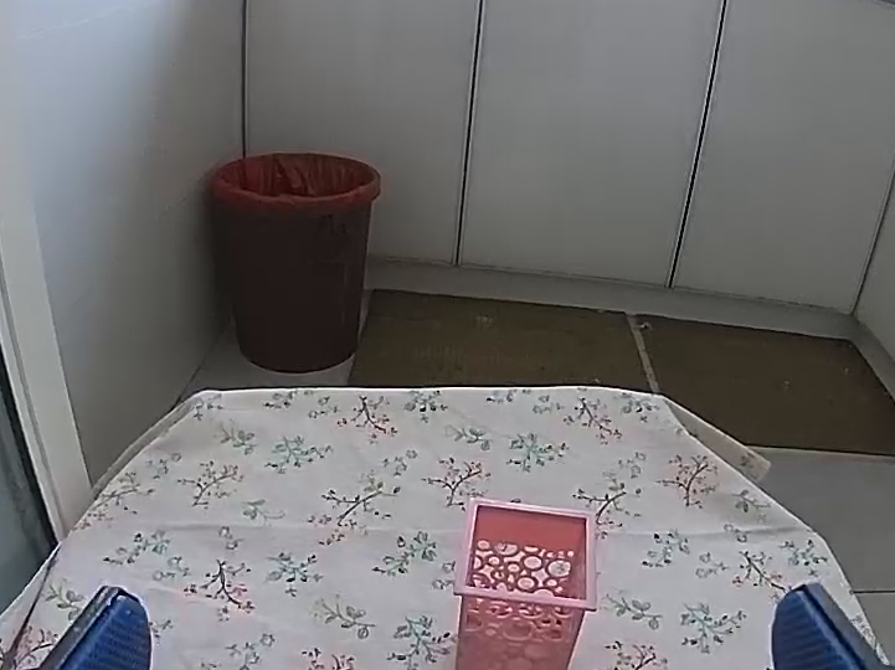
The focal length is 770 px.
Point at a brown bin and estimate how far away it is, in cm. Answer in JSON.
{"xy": [289, 211], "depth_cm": 104.8}
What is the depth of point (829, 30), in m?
1.122
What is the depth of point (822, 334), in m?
1.463
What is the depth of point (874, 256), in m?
1.339
